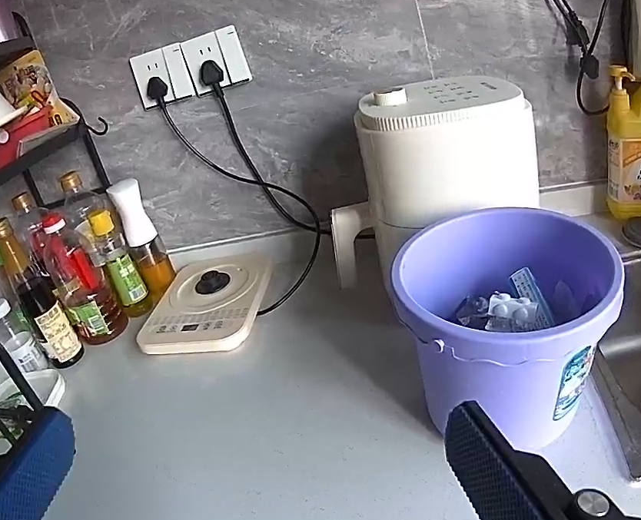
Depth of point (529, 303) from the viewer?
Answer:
36.4cm.
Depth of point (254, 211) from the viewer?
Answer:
77.0cm.
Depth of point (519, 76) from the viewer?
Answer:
63.0cm.
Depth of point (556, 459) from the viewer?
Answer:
36.4cm.
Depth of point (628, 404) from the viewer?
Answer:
38.4cm.
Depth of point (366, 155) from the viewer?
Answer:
51.4cm.
